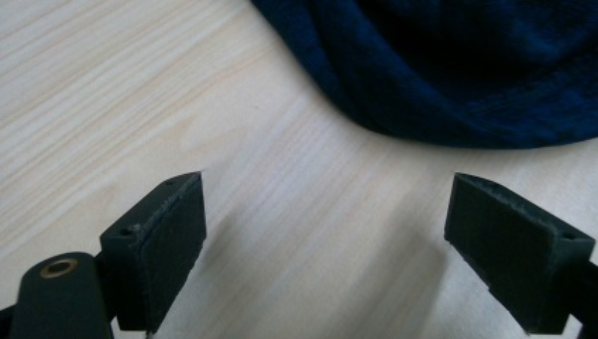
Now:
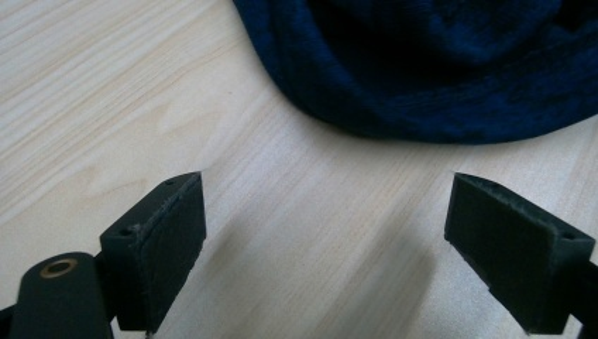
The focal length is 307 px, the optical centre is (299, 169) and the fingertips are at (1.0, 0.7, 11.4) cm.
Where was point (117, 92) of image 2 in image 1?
[138, 105]
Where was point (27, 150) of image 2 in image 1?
[45, 166]
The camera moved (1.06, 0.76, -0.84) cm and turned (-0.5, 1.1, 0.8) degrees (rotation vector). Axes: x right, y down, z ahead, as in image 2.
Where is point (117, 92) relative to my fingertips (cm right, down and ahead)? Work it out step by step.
Match in image 1: (138, 105)
Lens distortion: small
With the camera's turn undone = (138, 105) rotated by (0.5, -1.1, -0.8) degrees = (129, 104)
Disparity in x = 129 - 117 = 12 px
Pixels from centre = 129 - 299 = -170 px
Depth = (focal length * move right - pixels from centre * move ahead) / disparity = (307 * 1.06 - (-170) * (-0.84)) / 12 = (325.42 - 142.8) / 12 = 182.62 / 12 = 15.2 cm
Right of the camera = (x - centre x) * depth / focal length = (117 - 299) * 15.2 / 307 = -9.0 cm
Down from the camera = (y - centre y) * depth / focal length = (92 - 169) * 15.2 / 307 = -3.8 cm
From the fingertips = (right, down, depth) - fingertips = (-9.0, -3.8, 15.2) - (1.0, 0.7, 11.4) = (-10.0, -4.5, 3.8) cm
Would the fingertips close on that exact spot? no
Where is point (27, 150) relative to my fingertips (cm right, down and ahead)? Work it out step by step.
Match in image 1: (45, 166)
Lens distortion: small
With the camera's turn undone = (45, 166) rotated by (0.5, -1.1, -0.8) degrees = (35, 167)
Disparity in y = 167 - 150 = 17 px
Pixels from centre = 167 - 169 = -2 px
Depth = (focal length * move down - pixels from centre * move ahead) / disparity = (307 * 0.76 - (-2) * (-0.84)) / 17 = (233.32 - 1.68) / 17 = 231.64 / 17 = 13.6 cm
Right of the camera: about -12.2 cm
Down from the camera: about -0.9 cm
From the fingertips = (right, down, depth) - fingertips = (-12.2, -0.9, 13.6) - (1.0, 0.7, 11.4) = (-13.2, -1.6, 2.2) cm
Would the fingertips close on that exact spot? no
